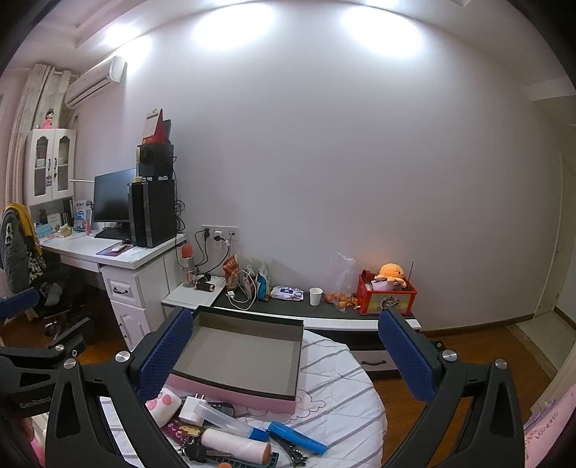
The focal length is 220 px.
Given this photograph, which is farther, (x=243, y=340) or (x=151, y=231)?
(x=151, y=231)

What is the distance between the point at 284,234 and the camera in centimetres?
128.7

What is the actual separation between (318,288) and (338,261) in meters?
0.23

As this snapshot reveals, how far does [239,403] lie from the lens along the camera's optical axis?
32.0cm

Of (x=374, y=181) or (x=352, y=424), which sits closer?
(x=352, y=424)

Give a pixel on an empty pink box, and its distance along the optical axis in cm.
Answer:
(230, 392), 31.3 cm

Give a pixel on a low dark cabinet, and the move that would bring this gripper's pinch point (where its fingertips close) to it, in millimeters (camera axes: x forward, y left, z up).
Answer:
(306, 313), offset (1019, -119, -323)

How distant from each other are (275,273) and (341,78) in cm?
126.9

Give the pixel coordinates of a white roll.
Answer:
(234, 445)

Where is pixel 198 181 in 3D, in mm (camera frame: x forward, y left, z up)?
(1257, 523, 399)

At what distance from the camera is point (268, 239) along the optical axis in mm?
1310

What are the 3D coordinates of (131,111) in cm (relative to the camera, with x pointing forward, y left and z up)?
(114.6, 115.7, 102.3)

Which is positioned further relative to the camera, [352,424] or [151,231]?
[151,231]

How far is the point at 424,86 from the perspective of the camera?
92.9 centimetres

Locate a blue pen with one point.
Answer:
[297, 437]

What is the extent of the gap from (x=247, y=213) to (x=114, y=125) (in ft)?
4.54

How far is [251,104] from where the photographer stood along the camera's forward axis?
43.19 inches

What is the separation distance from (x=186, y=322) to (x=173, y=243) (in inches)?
50.38

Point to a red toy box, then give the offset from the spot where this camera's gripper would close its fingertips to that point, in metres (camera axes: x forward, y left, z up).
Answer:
[387, 297], offset (0.971, -0.565, -0.243)

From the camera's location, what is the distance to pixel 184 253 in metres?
1.21

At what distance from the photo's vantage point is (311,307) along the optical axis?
1.21 m

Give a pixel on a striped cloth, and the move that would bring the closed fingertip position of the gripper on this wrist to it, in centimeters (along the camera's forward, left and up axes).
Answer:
(331, 389), offset (23.8, -9.3, -24.7)

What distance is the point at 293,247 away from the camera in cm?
130.0
